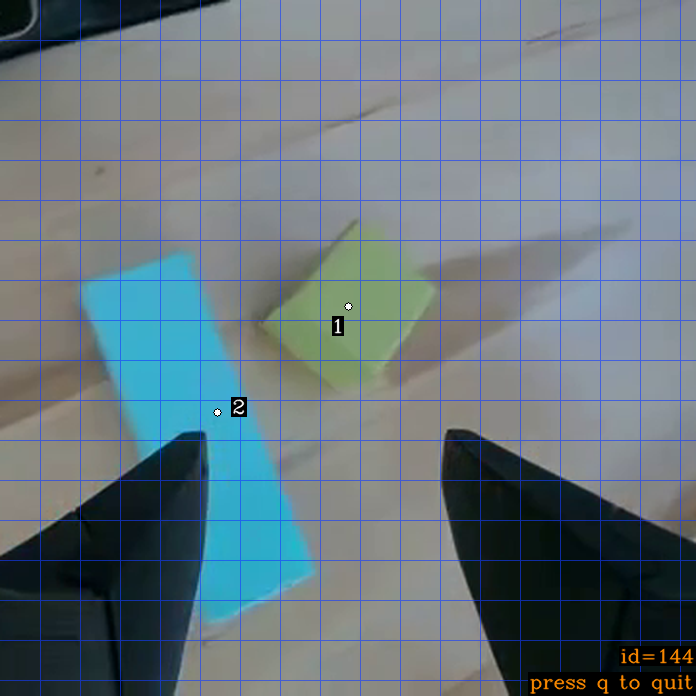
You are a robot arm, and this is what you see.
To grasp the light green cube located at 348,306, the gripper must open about 2.9cm.
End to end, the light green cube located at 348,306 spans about 4.1cm.
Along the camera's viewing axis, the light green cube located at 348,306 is 15.9cm out.
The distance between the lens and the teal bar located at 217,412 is 15.7cm.
